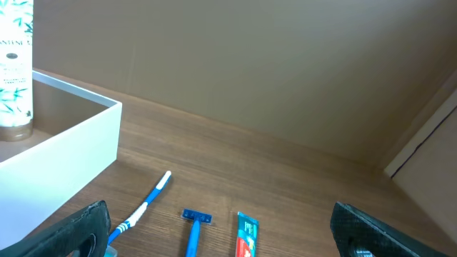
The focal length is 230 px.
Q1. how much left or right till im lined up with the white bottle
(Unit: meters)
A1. Left 0.263 m.

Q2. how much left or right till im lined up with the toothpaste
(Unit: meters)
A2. Right 0.030 m.

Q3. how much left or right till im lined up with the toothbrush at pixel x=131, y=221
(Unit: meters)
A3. Left 0.114 m.

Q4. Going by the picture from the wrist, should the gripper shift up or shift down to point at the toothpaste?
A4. Down.

